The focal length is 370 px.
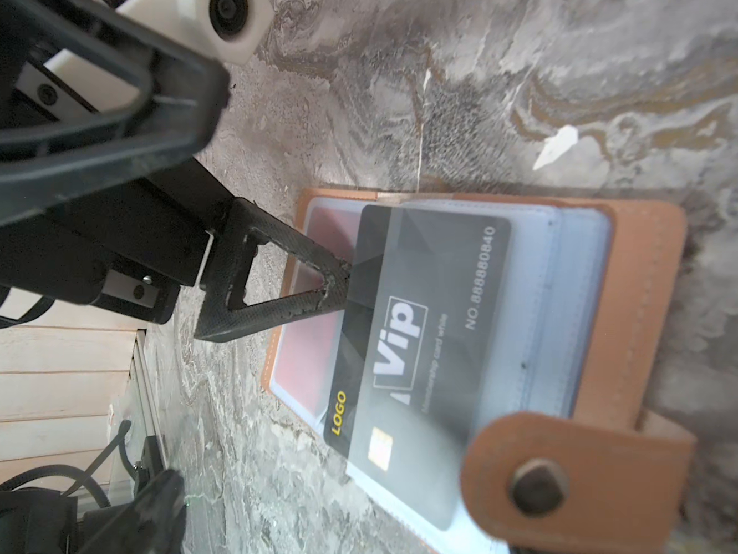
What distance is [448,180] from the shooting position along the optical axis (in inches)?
5.28

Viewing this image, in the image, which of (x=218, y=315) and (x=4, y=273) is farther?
(x=218, y=315)

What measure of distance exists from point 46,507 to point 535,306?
38.3cm

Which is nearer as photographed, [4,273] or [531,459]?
[531,459]

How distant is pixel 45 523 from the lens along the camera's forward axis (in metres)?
0.266

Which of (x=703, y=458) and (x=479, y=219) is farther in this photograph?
(x=479, y=219)

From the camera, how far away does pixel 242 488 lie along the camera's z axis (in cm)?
22.9

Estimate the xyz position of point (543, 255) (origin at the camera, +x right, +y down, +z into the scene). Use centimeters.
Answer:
(4.3, -0.5, 9.7)

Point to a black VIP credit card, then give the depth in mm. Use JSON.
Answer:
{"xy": [433, 319], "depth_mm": 115}

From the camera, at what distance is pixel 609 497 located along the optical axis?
2.66 inches

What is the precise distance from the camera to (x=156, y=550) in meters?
0.078

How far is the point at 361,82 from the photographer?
18.0 centimetres

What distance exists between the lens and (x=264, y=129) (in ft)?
0.866

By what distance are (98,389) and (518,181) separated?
0.673 metres

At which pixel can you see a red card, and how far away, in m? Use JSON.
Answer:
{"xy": [315, 364], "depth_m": 0.164}

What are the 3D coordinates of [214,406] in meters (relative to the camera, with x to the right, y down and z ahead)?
(-0.119, 0.092, 0.278)

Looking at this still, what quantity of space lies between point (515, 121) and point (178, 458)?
0.369 meters

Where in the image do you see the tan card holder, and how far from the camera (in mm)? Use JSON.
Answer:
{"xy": [641, 306], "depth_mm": 84}

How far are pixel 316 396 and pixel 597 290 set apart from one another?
0.374 feet

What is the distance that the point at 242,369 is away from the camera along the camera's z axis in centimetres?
24.8
